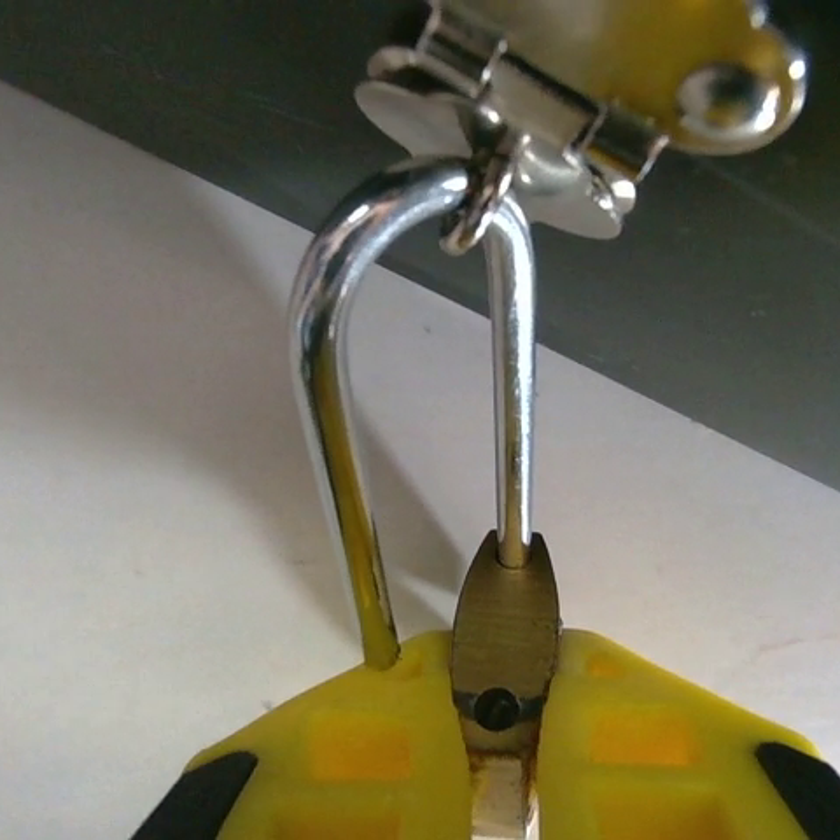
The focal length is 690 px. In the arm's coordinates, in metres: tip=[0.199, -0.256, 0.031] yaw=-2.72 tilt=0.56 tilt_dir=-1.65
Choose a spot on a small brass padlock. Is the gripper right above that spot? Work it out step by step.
Small brass padlock: at (508, 634)
Where the gripper would land: (506, 675)
Error right in the picture ≈ -0.003 m
Error up in the picture ≈ 0.009 m
Picture right, in the arm's axes = (cos(yaw), sin(yaw)) = (cos(-2.72), sin(-2.72)) = (-0.912, -0.409)
Picture up, in the arm's axes = (-sin(yaw), cos(yaw)) = (0.409, -0.912)
Move = error right · picture right + error up · picture up = -0.003 · (-0.912, -0.409) + 0.009 · (0.409, -0.912) = (0.006, -0.007) m
Goal = tip + move = (0.199, -0.256) + (0.006, -0.007) = (0.205, -0.263) m
Distance to move = √(0.006² + (-0.007)²) = 0.009 m
Lined up (within 0.02 m)? 0.009 < 0.02, so yes
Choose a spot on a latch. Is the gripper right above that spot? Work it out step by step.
Latch: at (583, 88)
Where the gripper would land: (506, 675)
Error right in the picture ≈ -0.008 m, after correcting for the viewing angle (in raw pixels, the point is right of the landing spot)
Error up in the picture ≈ 0.055 m
Picture right, in the arm's axes = (cos(yaw), sin(yaw)) = (cos(-2.72), sin(-2.72)) = (-0.912, -0.409)
Picture up, in the arm's axes = (-sin(yaw), cos(yaw)) = (0.409, -0.912)
Move = error right · picture right + error up · picture up = -0.008 · (-0.912, -0.409) + 0.055 · (0.409, -0.912) = (0.030, -0.047) m
Goal = tip + move = (0.199, -0.256) + (0.030, -0.047) = (0.229, -0.303) m
Distance to move = √(0.030² + (-0.047)²) = 0.056 m
Lined up (within 0.02 m)? 0.056 ≥ 0.02, so no
